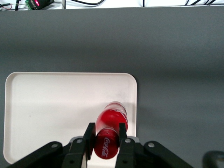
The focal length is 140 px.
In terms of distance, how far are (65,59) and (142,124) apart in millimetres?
284

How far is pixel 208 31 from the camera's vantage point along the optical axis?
1.182 ft

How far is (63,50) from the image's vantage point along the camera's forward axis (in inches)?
15.22

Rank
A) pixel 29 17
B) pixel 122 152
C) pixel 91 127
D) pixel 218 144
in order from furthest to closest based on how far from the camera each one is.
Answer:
1. pixel 29 17
2. pixel 218 144
3. pixel 91 127
4. pixel 122 152

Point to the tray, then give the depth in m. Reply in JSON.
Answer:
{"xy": [52, 105], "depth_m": 0.387}

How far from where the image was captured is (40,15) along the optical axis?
39.3 centimetres

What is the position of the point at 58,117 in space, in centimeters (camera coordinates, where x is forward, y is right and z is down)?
(38.5, -15.8, 9.7)

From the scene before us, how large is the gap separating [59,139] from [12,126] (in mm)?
151

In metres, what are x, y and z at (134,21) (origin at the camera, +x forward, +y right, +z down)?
(0.374, 0.057, -0.176)

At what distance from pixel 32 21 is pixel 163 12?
1.239 ft

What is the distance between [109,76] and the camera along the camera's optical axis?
0.376 meters

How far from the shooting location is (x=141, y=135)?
36.8 cm

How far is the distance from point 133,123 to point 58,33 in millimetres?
333

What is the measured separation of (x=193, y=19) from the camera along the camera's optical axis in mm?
363

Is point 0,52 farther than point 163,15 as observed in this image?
Yes

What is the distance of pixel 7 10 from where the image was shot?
1.342 feet

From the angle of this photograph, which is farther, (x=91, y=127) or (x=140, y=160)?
(x=91, y=127)

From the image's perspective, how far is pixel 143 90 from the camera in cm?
37.0
